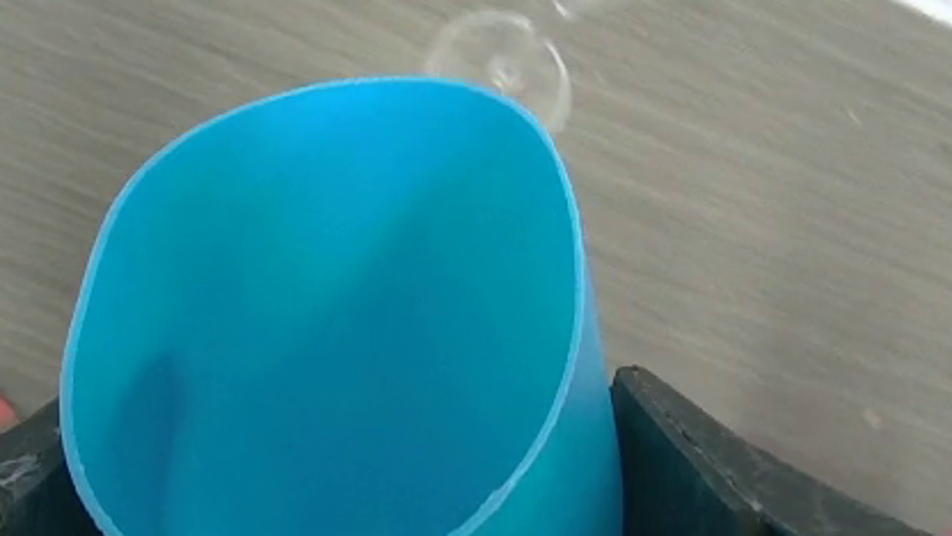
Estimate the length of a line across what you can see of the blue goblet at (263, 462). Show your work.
Real size: about 6.4 cm
Edge pixels: (71, 470), (615, 449)
Apparent size = sqrt((615 - 71)^2 + (470 - 449)^2) = 544 px
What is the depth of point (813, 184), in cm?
42.4
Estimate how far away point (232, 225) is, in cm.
14.5
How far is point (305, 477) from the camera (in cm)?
17.0
